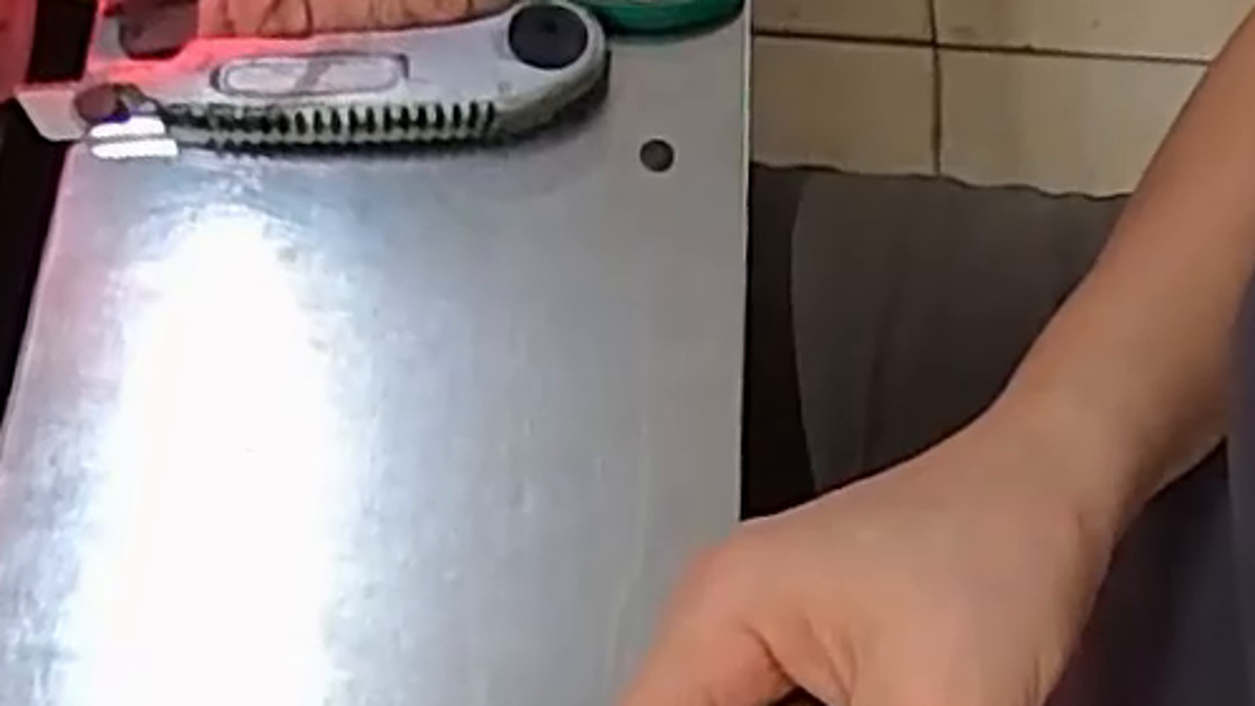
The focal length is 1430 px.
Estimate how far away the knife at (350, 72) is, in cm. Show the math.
Opposite edges: (20, 109), (608, 64)
Real size across the line of sight ≈ 17.3 cm
Apparent size = √((608 − 20)² + (109 − 64)²) = 590 px
Depth = focal length × real size / apparent size = 1430 × 17.3 / 590 = 41.9 cm
